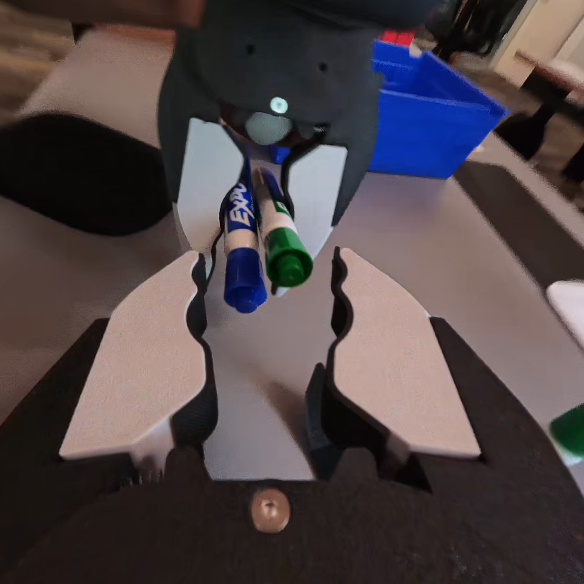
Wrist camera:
1. Give me the range from the camera to the blue bin at (x=429, y=129). A rough figure will do. Write numbers in words.
Forty centimetres
2. How far into the scene is the green cap at (x=288, y=262), counting from the camera? A rough figure will do. Write numbers in words.
Thirteen centimetres
3. Distance from camera to the spot at pixel (x=469, y=403): does it exceed 3 centimetres?
Yes
4. what is distance between the green cap at (x=288, y=262) and the blue cap at (x=244, y=283)
A rough figure will do. Write numbers in words.
Two centimetres
5. what depth is the spot at pixel (x=50, y=436) at
A rough figure will do. Write numbers in words.
Six centimetres
